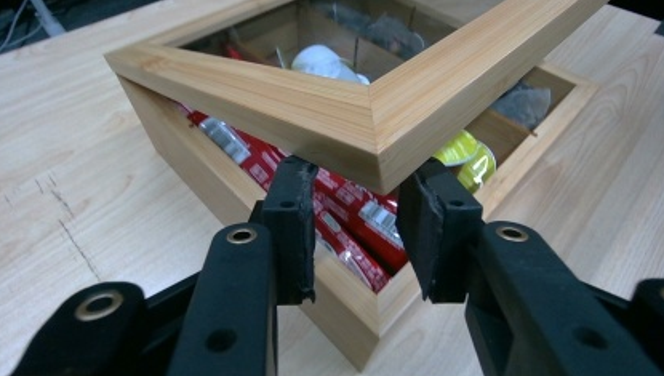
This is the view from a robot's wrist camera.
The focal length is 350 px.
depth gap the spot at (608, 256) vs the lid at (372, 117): 0.15 metres
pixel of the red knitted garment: Not in this picture
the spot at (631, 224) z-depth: 0.25 metres
